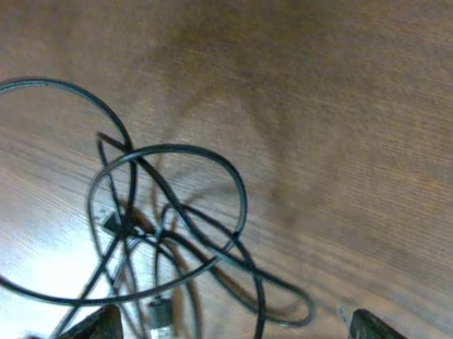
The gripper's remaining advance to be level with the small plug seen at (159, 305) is 11 centimeters.
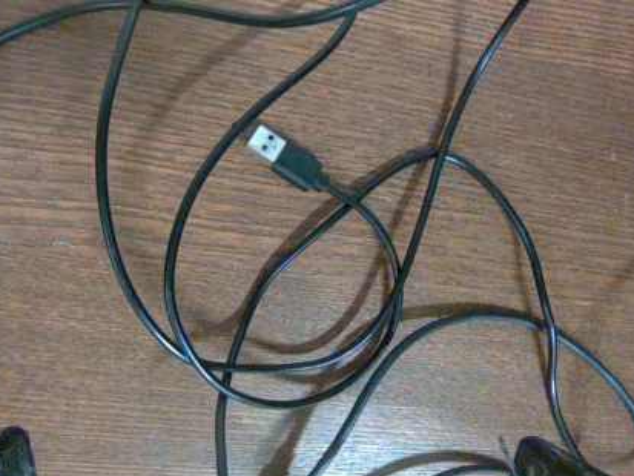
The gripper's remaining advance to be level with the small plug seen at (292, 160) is 13 centimeters.
